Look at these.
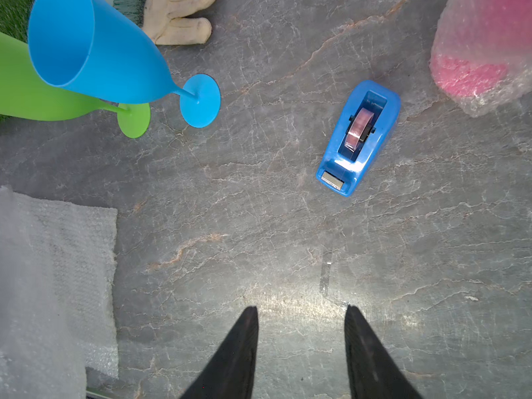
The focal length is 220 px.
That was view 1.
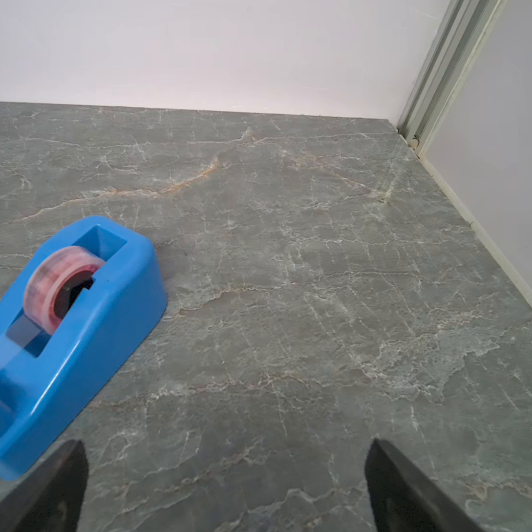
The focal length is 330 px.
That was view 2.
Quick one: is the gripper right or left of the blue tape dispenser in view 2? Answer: right
